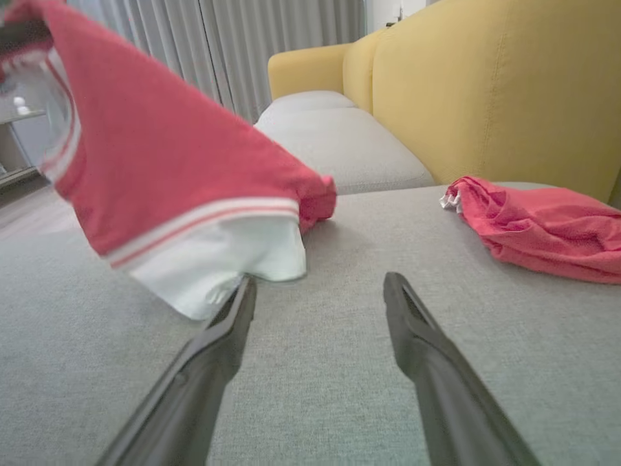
### In terms of distance to the camera, which is greater: the garment at pixel (173, 161) or the surface at (602, 382)?
Options: the garment at pixel (173, 161) | the surface at (602, 382)
the garment at pixel (173, 161)

### In terms of distance to the camera, which is greater: the surface at (530, 384) or the surface at (548, 232)?
Options: the surface at (530, 384) | the surface at (548, 232)
the surface at (548, 232)

### In terms of distance to the camera, which is greater: the surface at (354, 37) or the surface at (619, 272)?
Options: the surface at (354, 37) | the surface at (619, 272)
the surface at (354, 37)

### In terms of distance to the camera, which is greater: the surface at (323, 201) or the surface at (541, 99)?
Options: the surface at (541, 99) | the surface at (323, 201)
the surface at (541, 99)

### Based on this photo, what's the distance between the garment at pixel (173, 161) and the surface at (602, 382)?
Options: 0.32 meters | 0.19 meters | 0.86 meters | 0.52 meters
0.32 meters

